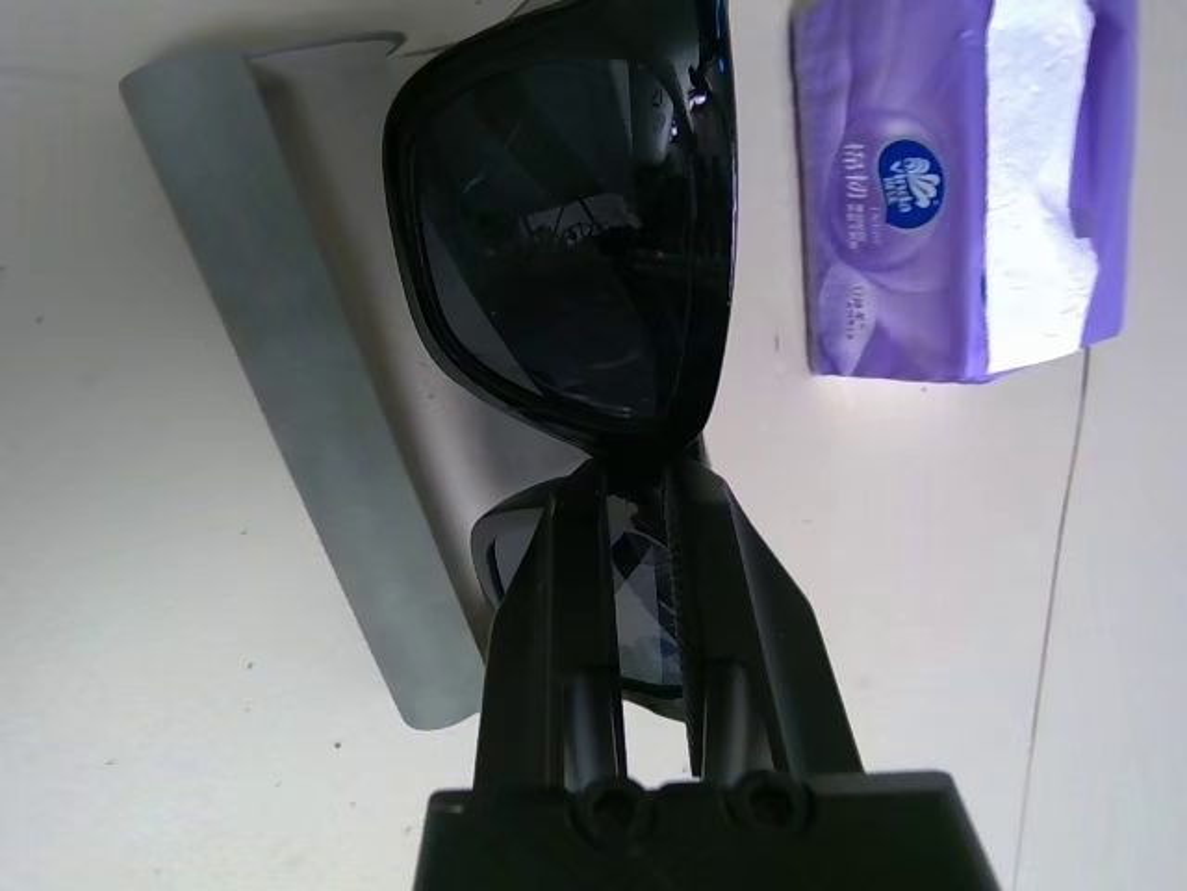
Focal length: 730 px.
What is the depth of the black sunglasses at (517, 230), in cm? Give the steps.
Physical size ≈ 5.7 cm
Endpoints: (392, 230), (733, 230)
Size in the image = 733 - 392 = 341 px
Depth = focal length × physical size / size in the image = 730 × 5.7 / 341 = 12.2 cm
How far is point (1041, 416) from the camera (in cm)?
34.4
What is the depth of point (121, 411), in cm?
15.9
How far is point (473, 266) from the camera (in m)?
0.12
